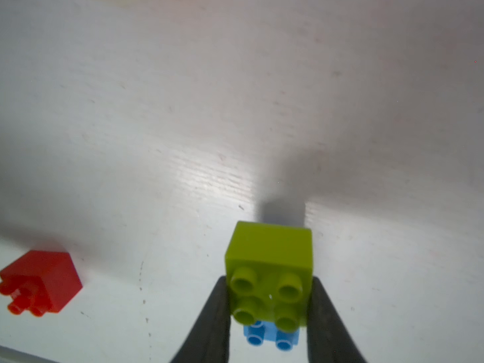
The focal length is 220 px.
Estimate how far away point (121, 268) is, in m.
0.15
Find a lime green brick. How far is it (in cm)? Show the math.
Location: (268, 255)
Edge pixels: (226, 272), (311, 282)
Size in the image = √((311 - 226)² + (282 - 272)²) = 86 px
True size ≈ 3.1 cm
Depth = focal length × true size / size in the image = 220 × 3.1 / 86 = 7.9 cm
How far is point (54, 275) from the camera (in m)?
0.15
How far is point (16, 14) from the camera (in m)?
0.10
